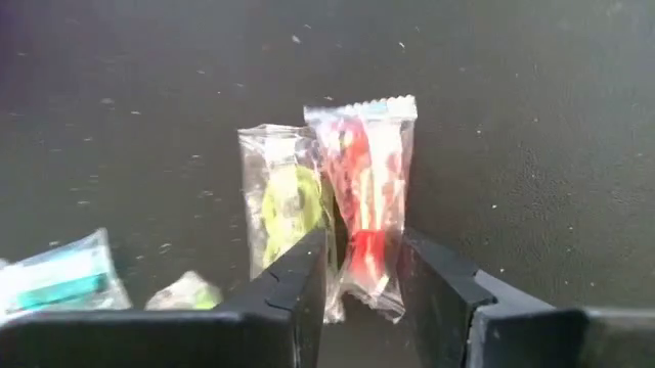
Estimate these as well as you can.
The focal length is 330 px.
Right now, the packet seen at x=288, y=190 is 3 centimetres from the gripper tips.
